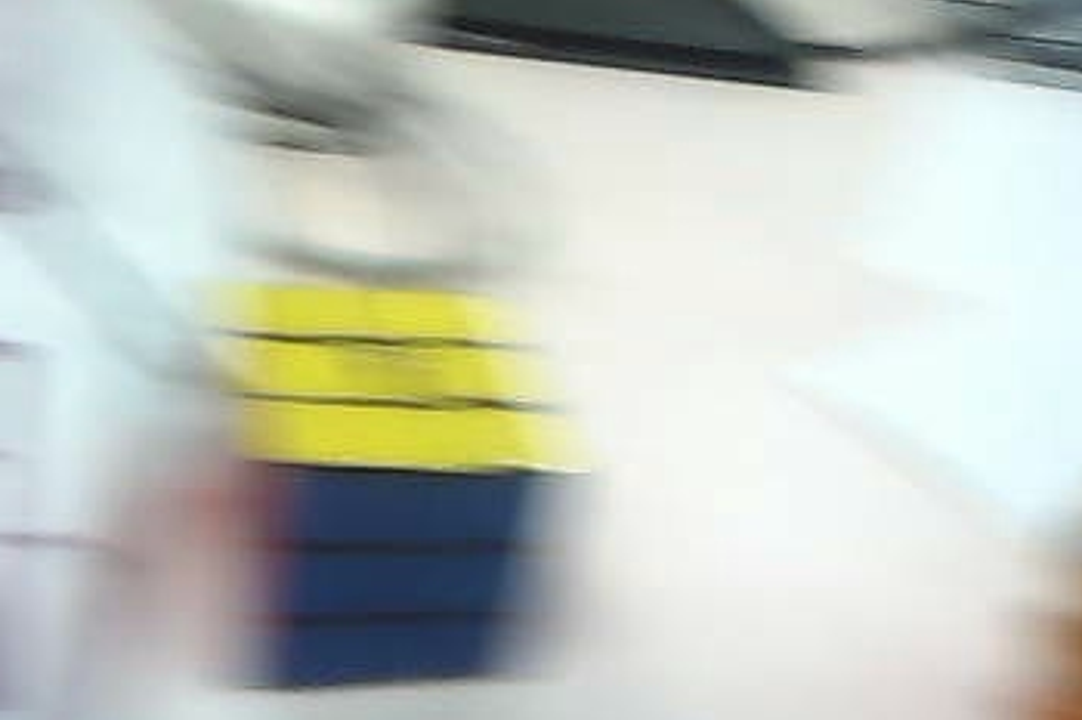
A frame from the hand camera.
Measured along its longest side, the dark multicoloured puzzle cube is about 78mm.
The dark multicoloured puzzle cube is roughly 55mm across.
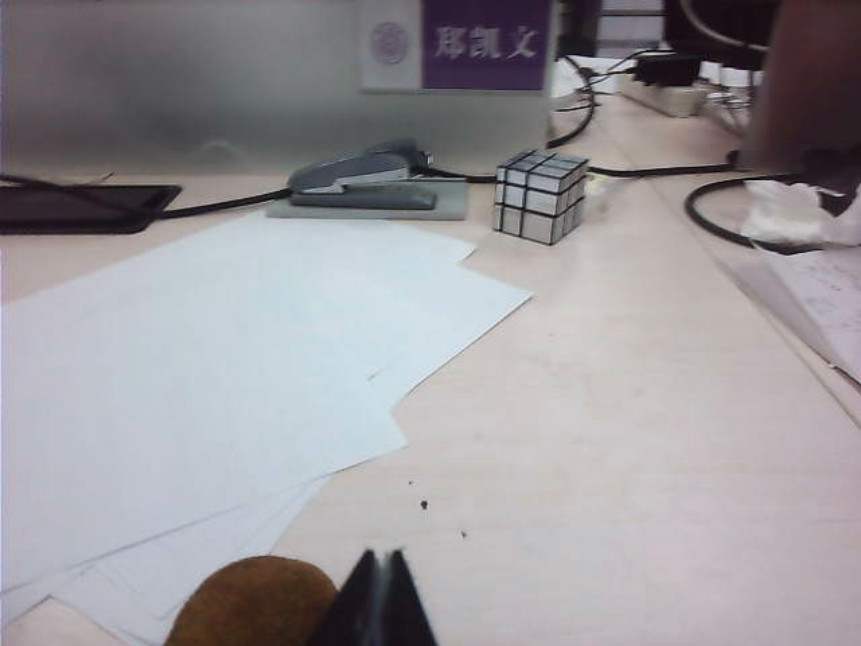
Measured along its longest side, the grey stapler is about 110mm.
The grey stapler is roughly 51mm across.
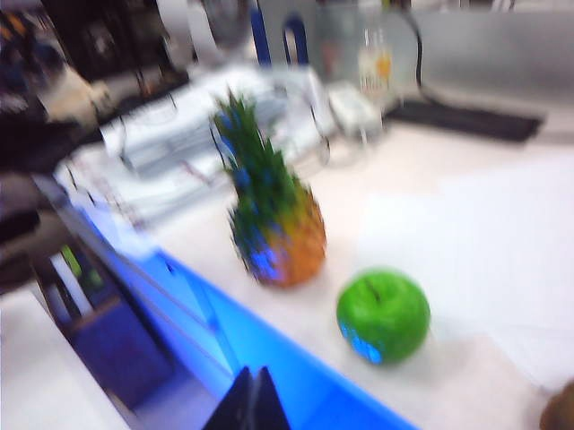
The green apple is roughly 75mm across.
